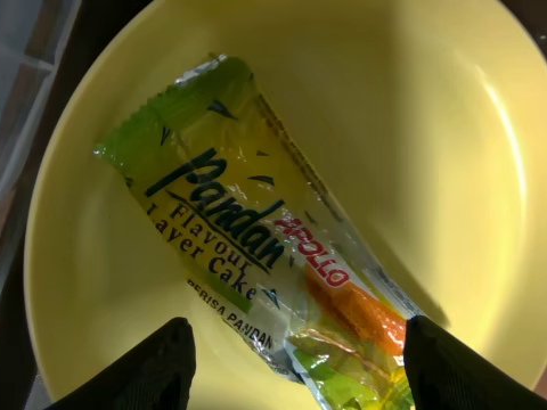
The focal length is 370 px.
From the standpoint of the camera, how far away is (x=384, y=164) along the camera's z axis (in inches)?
5.22

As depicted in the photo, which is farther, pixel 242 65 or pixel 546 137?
pixel 546 137

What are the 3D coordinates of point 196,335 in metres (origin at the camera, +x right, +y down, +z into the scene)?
(-0.024, 0.041, 0.118)

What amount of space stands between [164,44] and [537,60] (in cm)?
12.0

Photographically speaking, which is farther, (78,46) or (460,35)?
(460,35)

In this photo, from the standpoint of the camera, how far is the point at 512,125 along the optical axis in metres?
0.132

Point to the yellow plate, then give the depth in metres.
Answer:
(475, 171), 0.140 metres

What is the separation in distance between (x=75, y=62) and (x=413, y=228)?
12.0cm

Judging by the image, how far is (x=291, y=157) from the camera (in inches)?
4.45

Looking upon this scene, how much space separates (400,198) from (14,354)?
13.0 centimetres

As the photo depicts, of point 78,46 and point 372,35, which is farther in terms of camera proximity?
point 372,35

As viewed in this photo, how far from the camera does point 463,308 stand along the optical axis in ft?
0.487

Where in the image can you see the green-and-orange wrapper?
(269, 246)

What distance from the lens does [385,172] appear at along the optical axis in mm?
133

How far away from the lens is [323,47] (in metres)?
0.118

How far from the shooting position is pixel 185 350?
0.307 ft

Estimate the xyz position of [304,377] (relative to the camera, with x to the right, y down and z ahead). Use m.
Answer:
(0.010, 0.055, 0.117)

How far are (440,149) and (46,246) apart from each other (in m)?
0.129

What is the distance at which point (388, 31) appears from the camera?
12.0 cm
